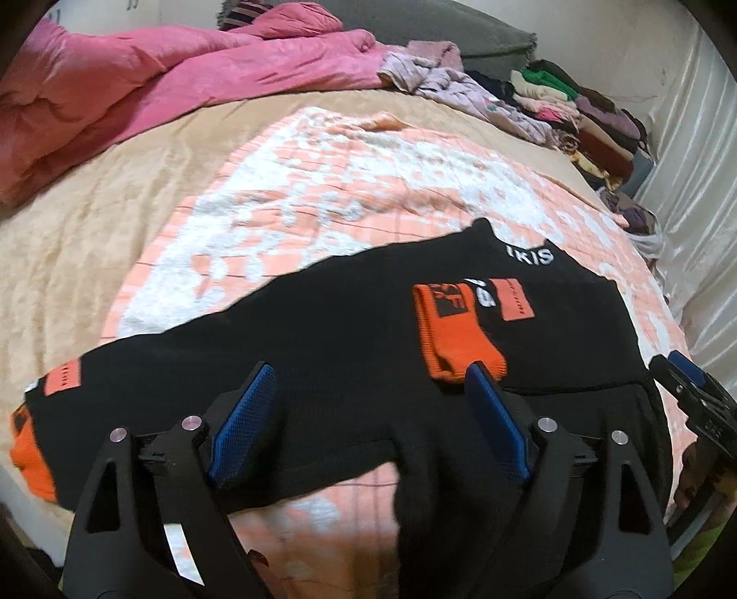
(1) How much distance separates the camera from the surface at [387, 181]?
Solution: 34.7 cm
(2) Not the pixel distance, the real one: how far is the surface at [245, 292] from the surface at [297, 326]?
Solution: 5.9 cm
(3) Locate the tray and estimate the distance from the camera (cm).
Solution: not visible
